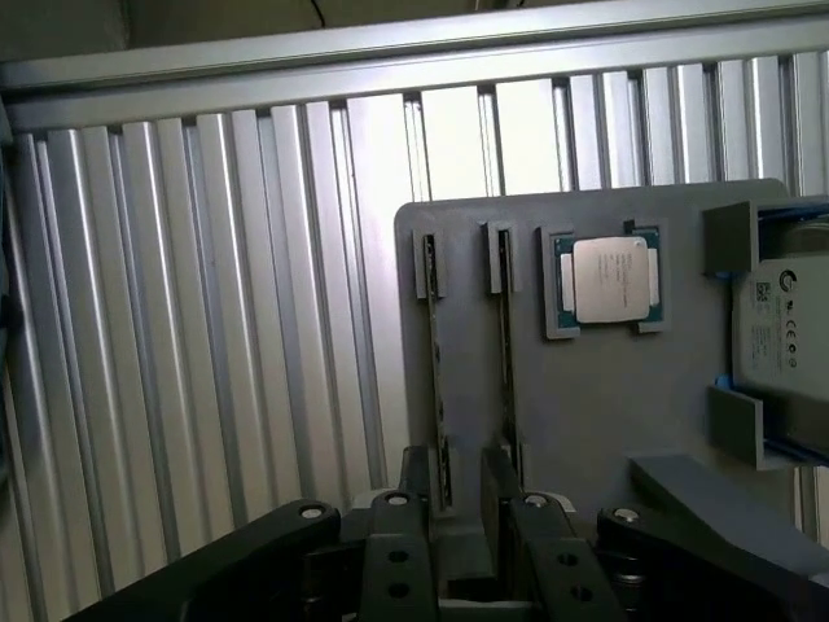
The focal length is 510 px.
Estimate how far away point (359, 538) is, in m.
0.102
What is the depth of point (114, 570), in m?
0.282
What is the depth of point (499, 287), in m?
0.246
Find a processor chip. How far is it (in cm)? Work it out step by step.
Position in the image: (612, 266)
Opposite edges: (612, 238), (616, 322)
Apparent span = √((616 − 612)² + (322 − 238)²) = 84 px
Real span ≈ 4.2 cm
Depth = focal length × real span ÷ apparent span = 510 × 4.2 ÷ 84 = 25.5 cm
